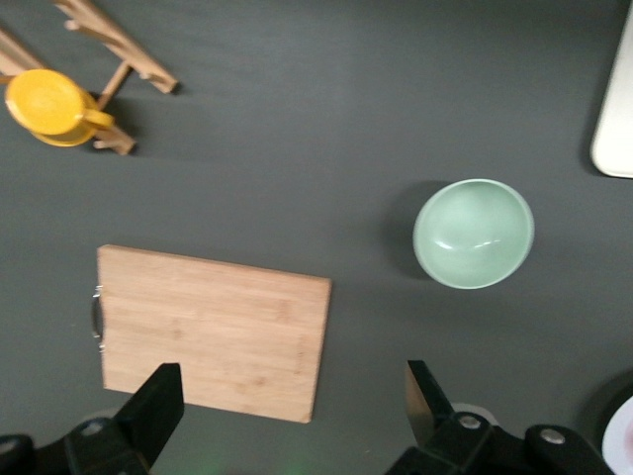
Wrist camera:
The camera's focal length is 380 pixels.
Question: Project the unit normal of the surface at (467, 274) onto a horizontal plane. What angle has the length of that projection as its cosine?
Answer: 38 degrees

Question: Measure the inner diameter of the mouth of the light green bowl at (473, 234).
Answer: 12.5 centimeters

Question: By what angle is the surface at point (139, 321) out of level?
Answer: 1 degree

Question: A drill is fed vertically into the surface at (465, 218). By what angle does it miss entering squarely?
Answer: 4 degrees

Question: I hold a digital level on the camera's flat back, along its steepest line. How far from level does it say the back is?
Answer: 16 degrees

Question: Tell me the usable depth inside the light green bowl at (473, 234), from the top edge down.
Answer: 4.1 centimeters

